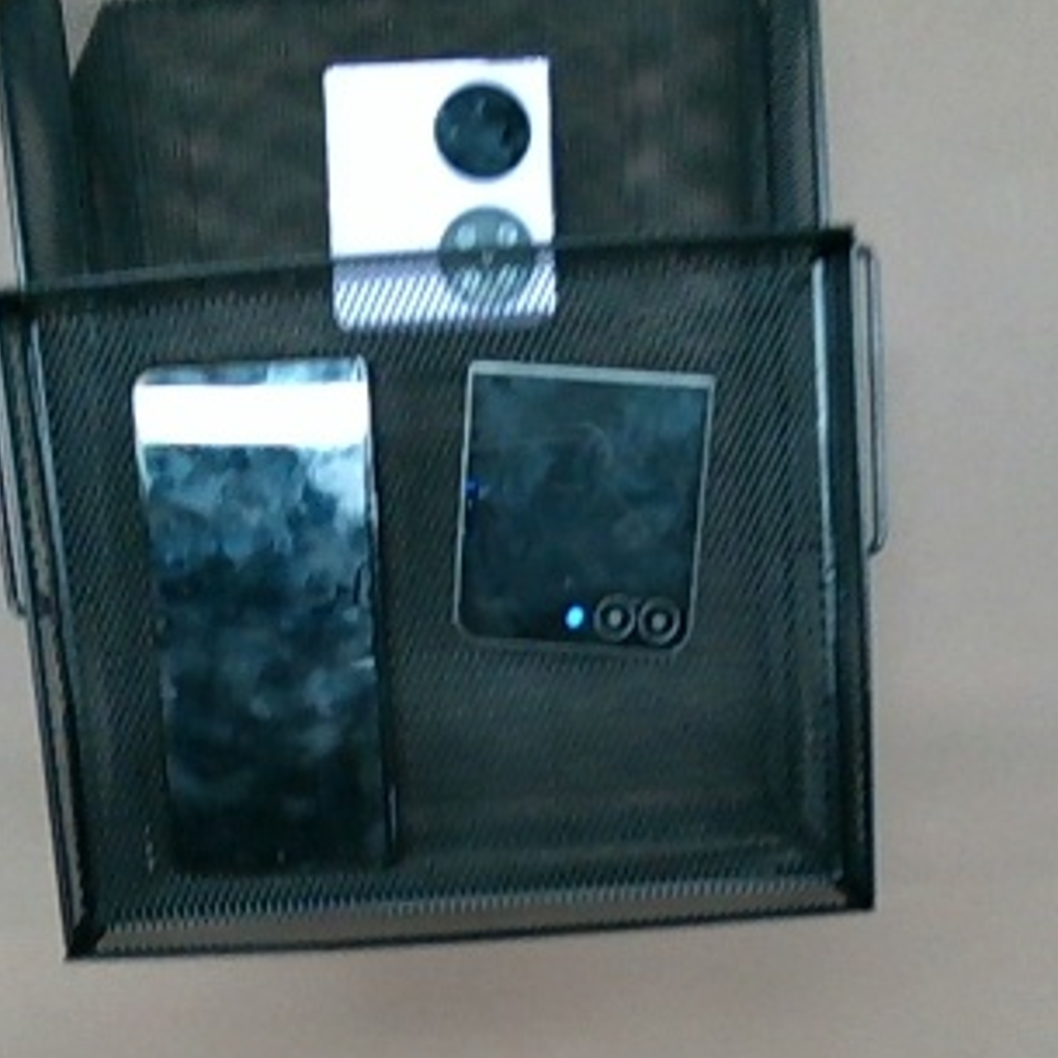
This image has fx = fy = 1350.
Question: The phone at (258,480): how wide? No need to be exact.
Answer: Close to 7 centimeters.

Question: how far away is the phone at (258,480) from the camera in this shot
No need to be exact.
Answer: Looks like 41 centimeters.

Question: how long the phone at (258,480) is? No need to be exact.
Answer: Around 16 centimeters, longest side.

